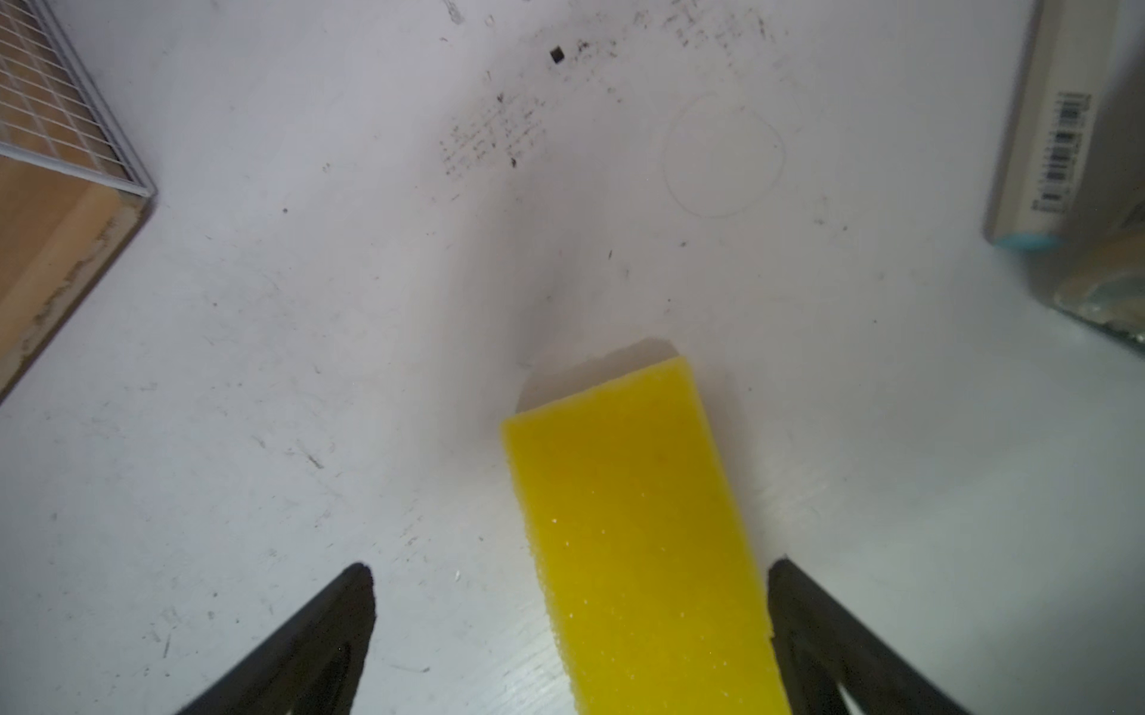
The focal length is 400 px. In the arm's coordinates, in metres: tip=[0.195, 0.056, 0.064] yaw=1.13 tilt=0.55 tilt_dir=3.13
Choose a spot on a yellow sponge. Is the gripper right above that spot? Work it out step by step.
Yellow sponge: pixel (646, 567)
Spot straight below the gripper: (592, 526)
Offset right in the picture ~ 0.016 m
Offset up in the picture ~ -0.011 m
Picture right, in the arm's axes = (cos(yaw), sin(yaw)) = (cos(1.13), sin(1.13)) = (0.427, 0.904)
Picture up, in the arm's axes = (-sin(yaw), cos(yaw)) = (-0.904, 0.427)
Move = offset right * picture right + offset up * picture up = 0.016 * (0.427, 0.904) + (-0.011) * (-0.904, 0.427) = (0.017, 0.010) m
Goal = tip + move = (0.195, 0.056) + (0.017, 0.010) = (0.212, 0.066) m
Distance to move = sqrt(0.017**2 + 0.010**2) = 0.01972 m
Lined up (within 0.02 m)? 0.01972 < 0.02, so yes
